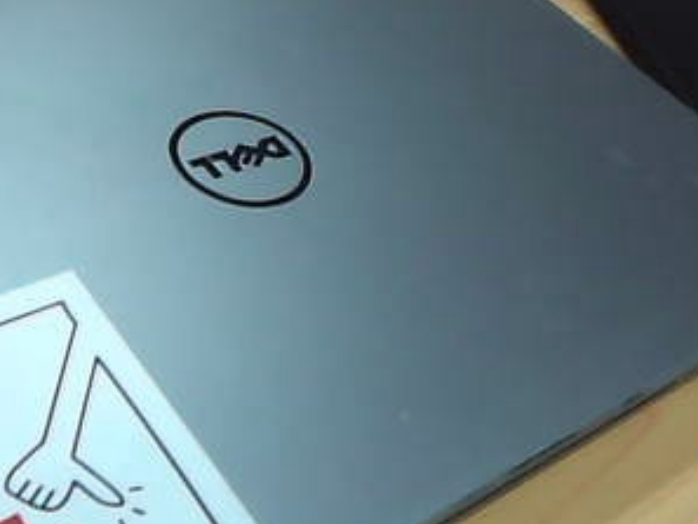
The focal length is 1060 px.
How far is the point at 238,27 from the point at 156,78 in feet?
0.139

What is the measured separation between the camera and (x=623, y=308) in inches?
11.56

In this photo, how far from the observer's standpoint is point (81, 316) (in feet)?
0.790

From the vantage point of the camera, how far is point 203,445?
0.739ft

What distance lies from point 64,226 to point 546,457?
0.423 feet

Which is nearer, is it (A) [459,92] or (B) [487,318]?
(B) [487,318]

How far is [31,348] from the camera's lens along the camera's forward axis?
0.756 ft

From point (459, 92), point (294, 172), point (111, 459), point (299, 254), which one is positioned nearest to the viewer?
point (111, 459)

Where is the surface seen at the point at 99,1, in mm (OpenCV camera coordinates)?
(-78, -81, 331)

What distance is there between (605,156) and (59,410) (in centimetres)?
19.6

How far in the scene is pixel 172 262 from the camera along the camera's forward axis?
0.261 metres

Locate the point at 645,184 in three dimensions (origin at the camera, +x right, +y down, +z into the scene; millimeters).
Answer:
(90, -24, 337)

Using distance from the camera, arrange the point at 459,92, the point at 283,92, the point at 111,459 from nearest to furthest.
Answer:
the point at 111,459 < the point at 283,92 < the point at 459,92

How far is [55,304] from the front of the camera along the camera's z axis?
0.241m

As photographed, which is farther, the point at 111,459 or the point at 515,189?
the point at 515,189

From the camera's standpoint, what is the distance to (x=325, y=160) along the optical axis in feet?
0.999

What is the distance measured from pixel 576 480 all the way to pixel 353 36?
16.2 cm

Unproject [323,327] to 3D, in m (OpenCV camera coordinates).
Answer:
(-0.006, 0.016, 0.259)

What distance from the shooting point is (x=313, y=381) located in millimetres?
246

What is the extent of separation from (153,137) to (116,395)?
0.091 m

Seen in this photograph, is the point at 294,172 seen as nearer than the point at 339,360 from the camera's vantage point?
No

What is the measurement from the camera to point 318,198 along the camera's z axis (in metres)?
0.292
